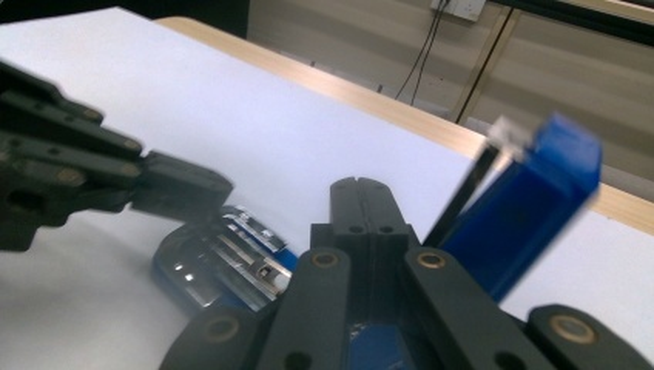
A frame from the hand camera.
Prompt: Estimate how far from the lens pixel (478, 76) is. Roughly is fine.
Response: roughly 1282 millimetres

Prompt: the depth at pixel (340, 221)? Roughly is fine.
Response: roughly 84 millimetres

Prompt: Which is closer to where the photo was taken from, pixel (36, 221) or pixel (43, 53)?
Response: pixel (36, 221)

